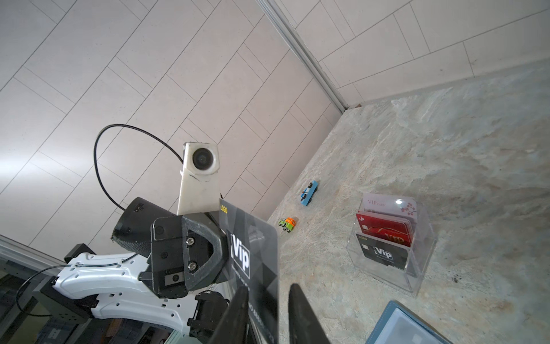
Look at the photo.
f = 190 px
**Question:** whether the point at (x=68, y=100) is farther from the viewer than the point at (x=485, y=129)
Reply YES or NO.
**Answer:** YES

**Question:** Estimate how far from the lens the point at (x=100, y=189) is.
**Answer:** around 62.2 cm

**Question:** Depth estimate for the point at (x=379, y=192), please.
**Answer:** around 43.2 cm

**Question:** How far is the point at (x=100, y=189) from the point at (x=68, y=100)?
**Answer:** around 25.3 cm

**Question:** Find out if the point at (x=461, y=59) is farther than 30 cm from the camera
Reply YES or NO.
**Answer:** YES

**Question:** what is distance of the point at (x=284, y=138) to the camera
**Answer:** around 77.5 cm

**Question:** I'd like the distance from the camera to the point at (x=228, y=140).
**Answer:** around 71.5 cm

